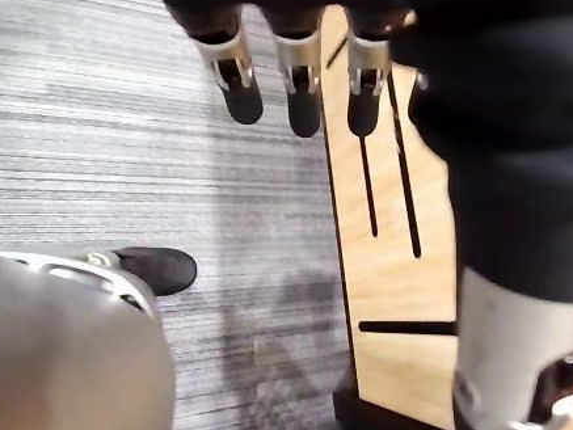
Query: Work out how far the surface at 414,358 is from the camera's viewpoint. Use centimeters.
Result: 47.5
Query: Of the surface at 33,34 and the surface at 522,414, which one is farther from the camera?
Result: surface at 33,34
Query: does the camera sit more than 100 centimeters from the surface at 219,391
Return a boolean.
Result: false
Query: Would you say the surface at 146,129 or the surface at 234,417 is farther from the camera?
Result: surface at 146,129
Query: Could you check if the surface at 273,88 is closer to the camera than 100 centimeters? Return a boolean.
Result: true
Query: Using depth, how far is the surface at 273,88 from the surface at 234,417 in centimeters?
Result: 59.6
Query: What distance is there between the surface at 522,414 and the surface at 33,34 in centimeters?
Result: 84.6
Query: Using depth, how far is the surface at 146,129 from the surface at 414,358 in centimeters?
Result: 56.4
